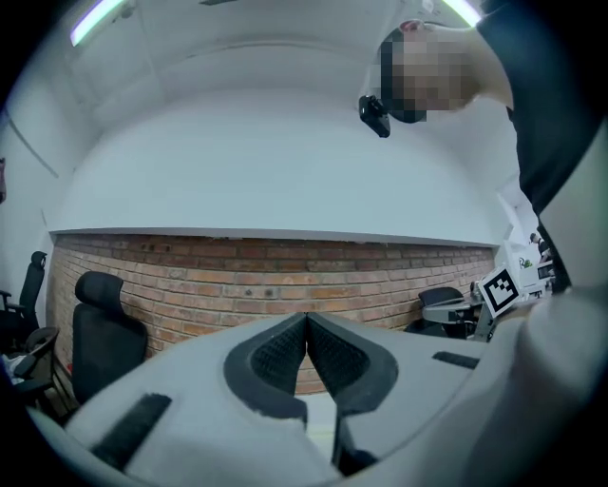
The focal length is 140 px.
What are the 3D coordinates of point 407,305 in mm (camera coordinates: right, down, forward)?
(547, 333, 621)

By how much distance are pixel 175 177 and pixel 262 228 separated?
0.571 m

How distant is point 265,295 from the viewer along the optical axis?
0.566 m

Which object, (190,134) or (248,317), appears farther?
(190,134)

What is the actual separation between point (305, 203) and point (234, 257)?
391 mm

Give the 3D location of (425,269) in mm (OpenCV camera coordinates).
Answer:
(743, 166, 711)

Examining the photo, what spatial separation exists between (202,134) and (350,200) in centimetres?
98.9

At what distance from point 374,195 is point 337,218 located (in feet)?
0.870

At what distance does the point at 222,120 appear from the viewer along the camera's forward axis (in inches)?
29.18

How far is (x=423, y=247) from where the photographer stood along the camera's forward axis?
762mm

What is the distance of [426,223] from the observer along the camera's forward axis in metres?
0.650

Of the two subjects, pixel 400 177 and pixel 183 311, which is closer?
pixel 183 311

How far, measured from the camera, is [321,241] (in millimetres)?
681

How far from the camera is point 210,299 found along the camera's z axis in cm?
52.5

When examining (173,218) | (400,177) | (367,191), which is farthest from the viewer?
(400,177)

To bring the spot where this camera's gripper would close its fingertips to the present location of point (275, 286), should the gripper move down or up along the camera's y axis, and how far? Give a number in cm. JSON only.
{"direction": "down", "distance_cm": 13.4}

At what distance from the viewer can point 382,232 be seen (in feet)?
1.907

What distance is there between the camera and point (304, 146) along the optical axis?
70.9cm

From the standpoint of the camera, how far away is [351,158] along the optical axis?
73.0 centimetres

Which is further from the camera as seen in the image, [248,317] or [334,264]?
[334,264]

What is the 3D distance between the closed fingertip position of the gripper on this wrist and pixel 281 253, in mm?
536

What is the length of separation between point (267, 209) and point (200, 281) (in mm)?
432

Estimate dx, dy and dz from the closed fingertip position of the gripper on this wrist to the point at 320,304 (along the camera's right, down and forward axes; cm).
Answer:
(6.7, 21.4, 47.2)

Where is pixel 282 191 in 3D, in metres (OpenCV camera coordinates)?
(-0.087, -0.215, 0.581)

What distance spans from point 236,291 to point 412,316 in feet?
2.911

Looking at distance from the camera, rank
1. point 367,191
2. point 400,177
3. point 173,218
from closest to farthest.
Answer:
point 173,218 < point 367,191 < point 400,177

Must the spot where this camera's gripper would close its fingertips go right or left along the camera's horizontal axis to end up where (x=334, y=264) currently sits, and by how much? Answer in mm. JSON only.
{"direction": "right", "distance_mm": 139}
